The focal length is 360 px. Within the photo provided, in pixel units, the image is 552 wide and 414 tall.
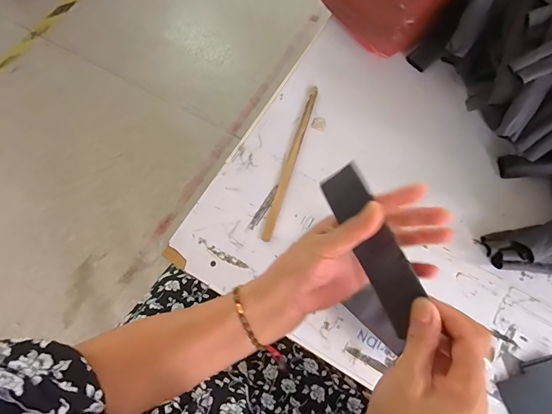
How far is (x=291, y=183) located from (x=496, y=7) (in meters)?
0.383

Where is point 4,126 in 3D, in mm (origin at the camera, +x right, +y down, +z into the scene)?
(-1255, -370, 1653)

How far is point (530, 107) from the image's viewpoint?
453 millimetres

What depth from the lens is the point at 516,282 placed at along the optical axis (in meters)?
0.482

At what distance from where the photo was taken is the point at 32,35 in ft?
5.675

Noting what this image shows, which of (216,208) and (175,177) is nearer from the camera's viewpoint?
(216,208)

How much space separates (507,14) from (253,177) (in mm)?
419

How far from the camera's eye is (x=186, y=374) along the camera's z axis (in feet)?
1.098

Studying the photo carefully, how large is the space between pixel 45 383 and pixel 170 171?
115.0 centimetres

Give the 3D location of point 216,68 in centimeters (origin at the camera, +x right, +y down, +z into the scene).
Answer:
(-27.8, -64.1, 166.0)

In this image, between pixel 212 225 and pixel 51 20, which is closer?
pixel 212 225

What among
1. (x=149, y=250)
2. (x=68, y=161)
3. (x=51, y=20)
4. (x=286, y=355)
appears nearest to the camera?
(x=286, y=355)

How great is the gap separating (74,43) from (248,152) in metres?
1.734

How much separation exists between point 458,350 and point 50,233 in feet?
5.139

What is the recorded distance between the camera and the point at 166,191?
1.319 meters

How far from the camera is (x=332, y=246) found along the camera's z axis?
0.301 meters

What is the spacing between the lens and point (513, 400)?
43.7 cm

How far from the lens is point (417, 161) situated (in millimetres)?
560

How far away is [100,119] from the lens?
4.741ft

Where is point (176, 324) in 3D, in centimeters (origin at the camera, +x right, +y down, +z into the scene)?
(-9.0, 10.7, 32.5)

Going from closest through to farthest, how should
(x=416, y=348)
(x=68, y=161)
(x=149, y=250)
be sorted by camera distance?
(x=416, y=348)
(x=149, y=250)
(x=68, y=161)

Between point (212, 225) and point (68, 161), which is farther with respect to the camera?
point (68, 161)

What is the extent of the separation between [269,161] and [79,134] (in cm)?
120.3
